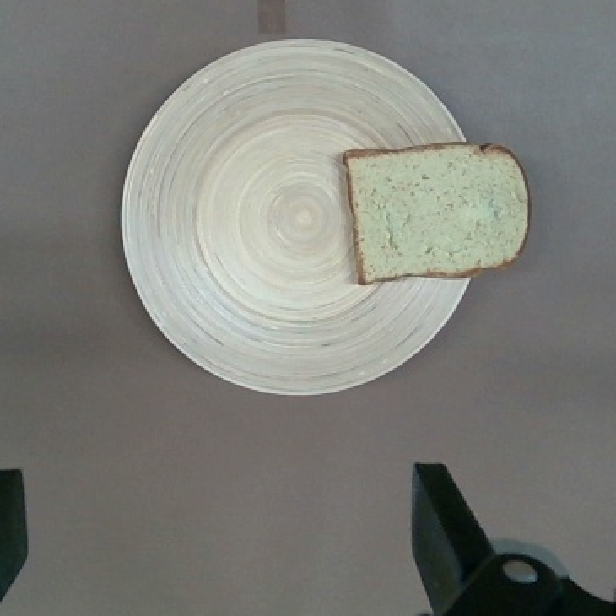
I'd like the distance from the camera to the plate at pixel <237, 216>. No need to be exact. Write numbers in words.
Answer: Fifty-seven centimetres
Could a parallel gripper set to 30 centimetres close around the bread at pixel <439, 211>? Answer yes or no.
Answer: Yes
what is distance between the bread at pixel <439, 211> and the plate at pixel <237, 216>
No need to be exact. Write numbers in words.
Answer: Seventeen centimetres
